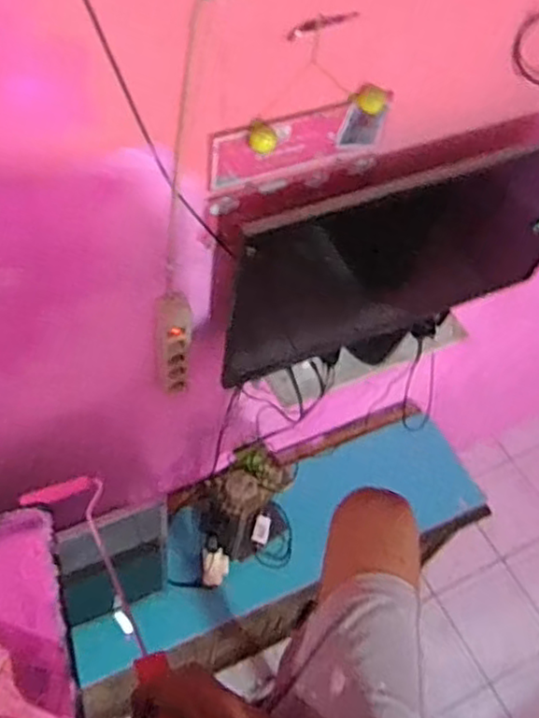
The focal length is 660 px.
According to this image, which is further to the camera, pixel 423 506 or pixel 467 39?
pixel 423 506

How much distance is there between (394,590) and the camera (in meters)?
0.654

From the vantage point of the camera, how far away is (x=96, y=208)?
983 millimetres

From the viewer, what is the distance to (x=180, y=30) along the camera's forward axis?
2.470 ft

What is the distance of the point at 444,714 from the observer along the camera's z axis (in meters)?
2.498

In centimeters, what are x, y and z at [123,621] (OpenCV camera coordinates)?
(-36.8, 65.1, 170.6)

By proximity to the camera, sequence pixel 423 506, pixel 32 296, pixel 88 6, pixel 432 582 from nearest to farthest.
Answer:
pixel 88 6 < pixel 32 296 < pixel 423 506 < pixel 432 582

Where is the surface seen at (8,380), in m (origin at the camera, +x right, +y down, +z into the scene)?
(-0.509, 0.041, 1.270)

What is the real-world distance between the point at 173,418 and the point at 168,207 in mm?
747

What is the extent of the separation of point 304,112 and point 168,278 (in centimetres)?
36.6

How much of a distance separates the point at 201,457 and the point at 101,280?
789 mm

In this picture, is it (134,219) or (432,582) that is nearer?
(134,219)

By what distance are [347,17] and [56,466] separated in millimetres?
1154

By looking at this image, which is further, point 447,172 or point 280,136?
point 447,172

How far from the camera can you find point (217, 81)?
842 millimetres

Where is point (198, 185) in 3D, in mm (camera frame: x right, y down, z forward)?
(-108, -265, 984)

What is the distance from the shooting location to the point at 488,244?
1.587 meters

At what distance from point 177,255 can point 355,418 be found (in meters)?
1.080

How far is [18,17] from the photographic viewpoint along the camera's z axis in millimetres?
683

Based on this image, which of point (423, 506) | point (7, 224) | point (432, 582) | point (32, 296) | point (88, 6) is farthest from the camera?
point (432, 582)

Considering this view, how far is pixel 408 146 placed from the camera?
112.9 centimetres

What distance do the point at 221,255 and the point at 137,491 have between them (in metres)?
0.845

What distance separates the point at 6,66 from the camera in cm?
74.2
